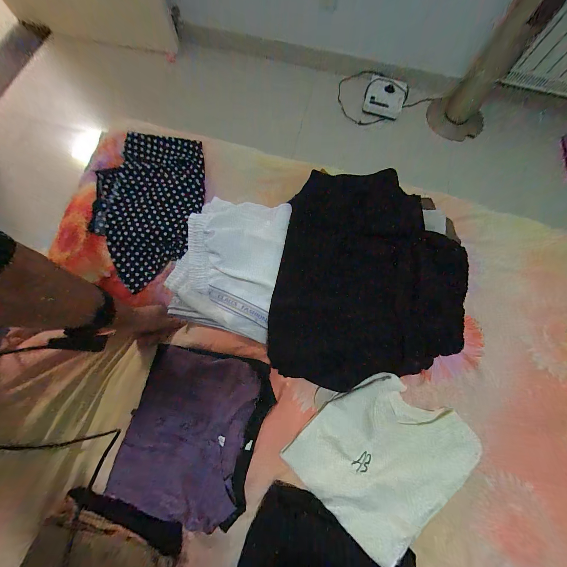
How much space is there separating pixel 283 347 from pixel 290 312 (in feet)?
0.223

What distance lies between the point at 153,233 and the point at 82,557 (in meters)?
0.537

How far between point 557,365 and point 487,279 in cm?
17.9

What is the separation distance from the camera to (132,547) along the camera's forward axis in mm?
386

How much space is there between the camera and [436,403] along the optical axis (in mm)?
432

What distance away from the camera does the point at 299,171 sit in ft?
1.770

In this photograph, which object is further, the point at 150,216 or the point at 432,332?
the point at 150,216

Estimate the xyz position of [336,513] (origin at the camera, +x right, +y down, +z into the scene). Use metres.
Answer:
(0.087, 0.376, 0.399)

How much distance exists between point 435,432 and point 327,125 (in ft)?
2.397

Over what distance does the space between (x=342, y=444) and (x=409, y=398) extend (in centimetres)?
14.4

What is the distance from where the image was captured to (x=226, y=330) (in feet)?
1.602

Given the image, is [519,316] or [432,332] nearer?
[432,332]

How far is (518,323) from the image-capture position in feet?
1.512

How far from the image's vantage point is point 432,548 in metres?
0.393

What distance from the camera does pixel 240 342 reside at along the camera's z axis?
0.484 meters

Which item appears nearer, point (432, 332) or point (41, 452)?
point (432, 332)

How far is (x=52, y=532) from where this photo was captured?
374 mm

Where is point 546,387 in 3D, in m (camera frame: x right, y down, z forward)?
(0.456, 0.181, 0.424)

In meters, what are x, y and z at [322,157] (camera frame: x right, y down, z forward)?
(0.128, -0.414, 0.800)

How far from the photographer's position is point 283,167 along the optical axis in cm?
54.7

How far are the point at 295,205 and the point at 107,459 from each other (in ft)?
1.917
